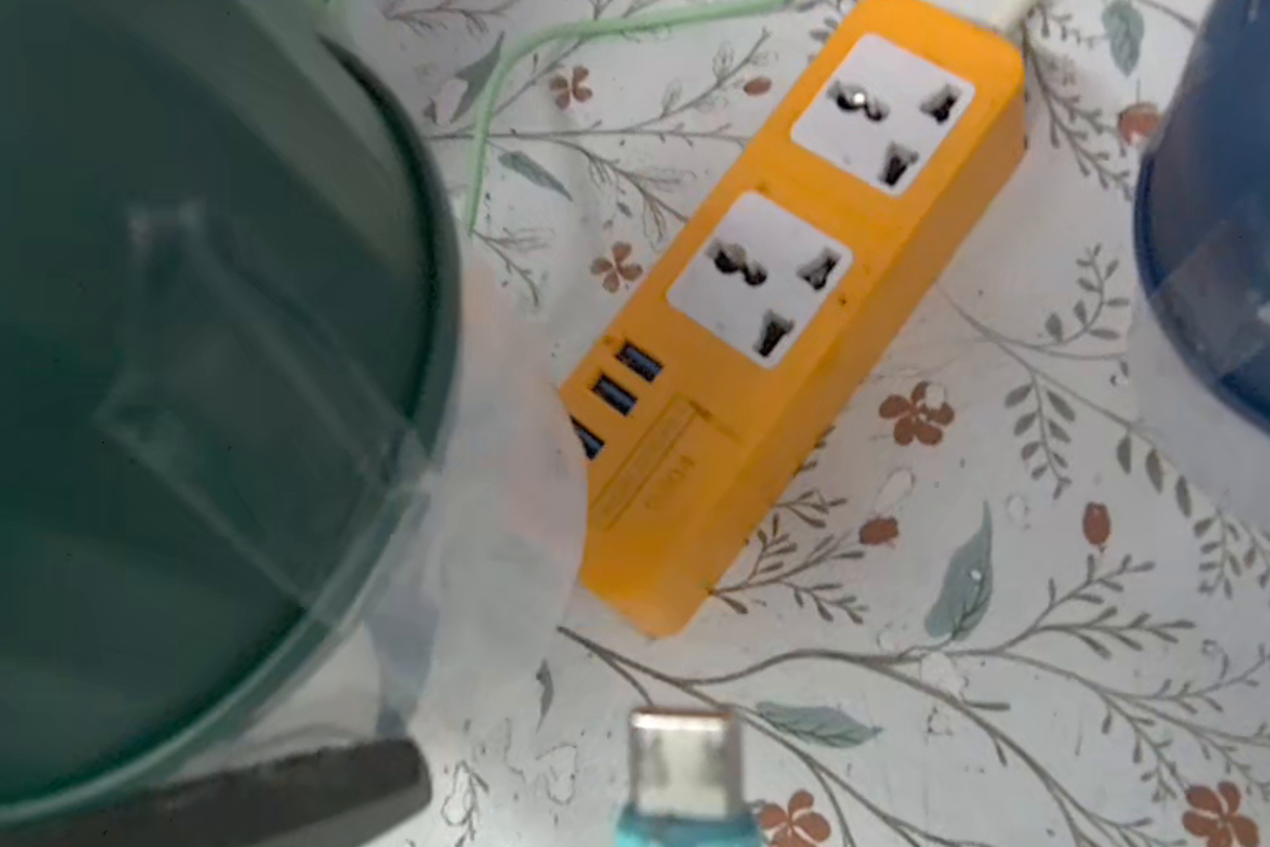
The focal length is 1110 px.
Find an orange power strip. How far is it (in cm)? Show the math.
Location: (758, 326)
Opposite edges: (683, 232), (872, 369)
Span in pixels = √((872 − 683)² + (369 − 232)²) = 233 px
True span ≈ 5.6 cm
Depth = focal length × true span ÷ span in pixels = 1110 × 5.6 ÷ 233 = 26.7 cm
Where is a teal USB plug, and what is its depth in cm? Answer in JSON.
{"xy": [692, 844], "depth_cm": 7.8}
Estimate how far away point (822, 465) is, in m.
0.276
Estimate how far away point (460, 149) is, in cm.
33.9
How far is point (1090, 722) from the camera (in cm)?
24.1
